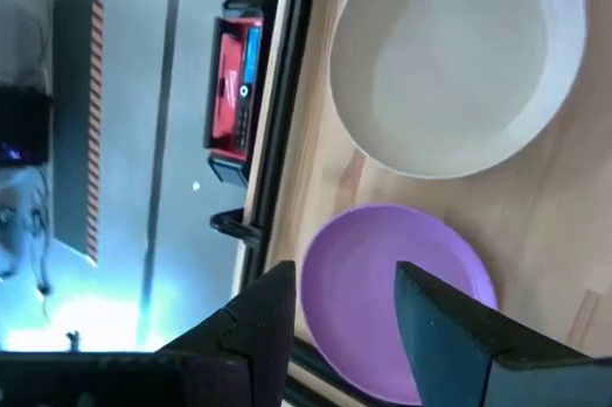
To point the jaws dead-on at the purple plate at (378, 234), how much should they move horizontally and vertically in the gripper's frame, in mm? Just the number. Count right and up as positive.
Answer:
(51, -93)
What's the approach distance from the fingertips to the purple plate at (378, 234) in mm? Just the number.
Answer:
249
